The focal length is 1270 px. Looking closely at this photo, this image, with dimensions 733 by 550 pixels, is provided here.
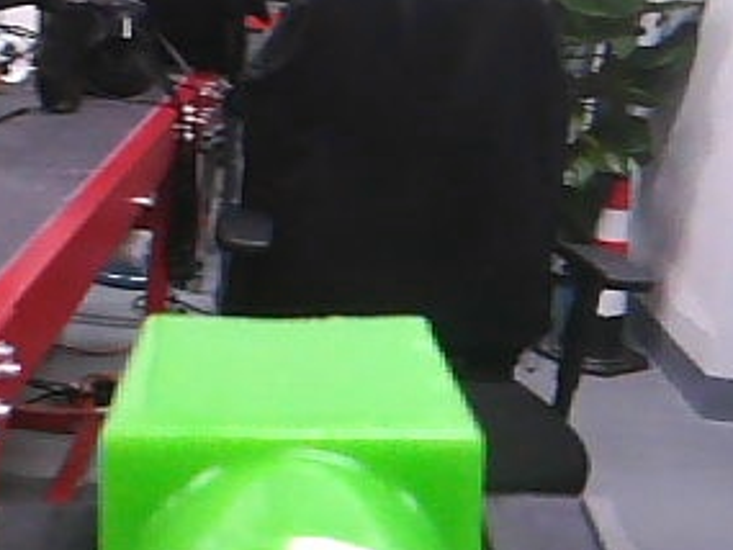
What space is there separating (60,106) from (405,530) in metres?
1.944

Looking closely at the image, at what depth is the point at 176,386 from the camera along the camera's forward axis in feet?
0.332

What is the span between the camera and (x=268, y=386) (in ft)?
0.334

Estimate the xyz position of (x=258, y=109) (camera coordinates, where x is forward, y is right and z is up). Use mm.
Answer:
(2063, -177, 273)

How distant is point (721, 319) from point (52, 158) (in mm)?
2032

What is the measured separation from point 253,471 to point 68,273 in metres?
1.189

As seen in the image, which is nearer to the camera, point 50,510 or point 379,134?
point 50,510

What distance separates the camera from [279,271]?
2.050 metres

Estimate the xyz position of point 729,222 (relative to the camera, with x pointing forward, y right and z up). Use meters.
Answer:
(3.164, 0.875, 0.130)

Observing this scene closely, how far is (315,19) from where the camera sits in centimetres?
202.6

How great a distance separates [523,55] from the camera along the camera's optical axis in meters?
2.081

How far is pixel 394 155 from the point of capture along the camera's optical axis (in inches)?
80.89

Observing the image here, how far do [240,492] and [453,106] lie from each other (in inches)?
78.68

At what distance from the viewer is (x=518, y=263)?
2.107 m

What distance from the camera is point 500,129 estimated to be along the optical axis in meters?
2.082

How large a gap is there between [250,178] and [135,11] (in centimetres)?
38.6

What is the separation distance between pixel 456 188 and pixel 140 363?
1.980m

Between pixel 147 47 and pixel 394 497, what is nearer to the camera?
pixel 394 497

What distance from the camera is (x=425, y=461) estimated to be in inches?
3.82

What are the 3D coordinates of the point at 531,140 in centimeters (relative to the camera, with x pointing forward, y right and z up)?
(210.0, 26.9, 22.2)
